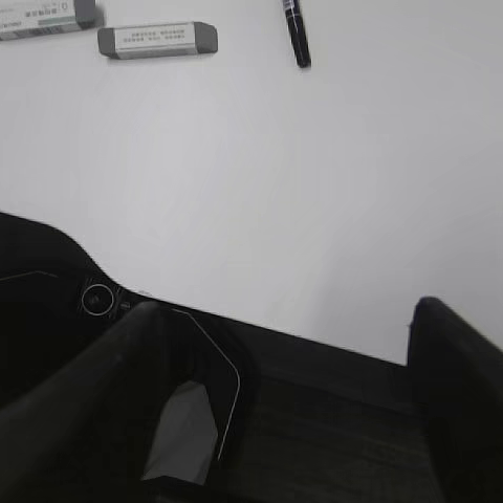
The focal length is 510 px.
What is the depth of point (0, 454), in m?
0.064
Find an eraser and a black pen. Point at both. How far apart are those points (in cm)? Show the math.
Eraser: at (179, 39), depth ≈ 28.6 cm
Black pen: at (296, 25), depth ≈ 29.0 cm
Difference across the image ≈ 6.5 cm
Depth difference = 29.0 - 28.6 = 0.4 cm
Distance = sqrt(difference across the image^2 + depth difference^2) = sqrt(6.5^2 + 0.4^2) = 6.5 cm
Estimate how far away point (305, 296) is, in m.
0.290
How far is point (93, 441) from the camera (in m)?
0.079
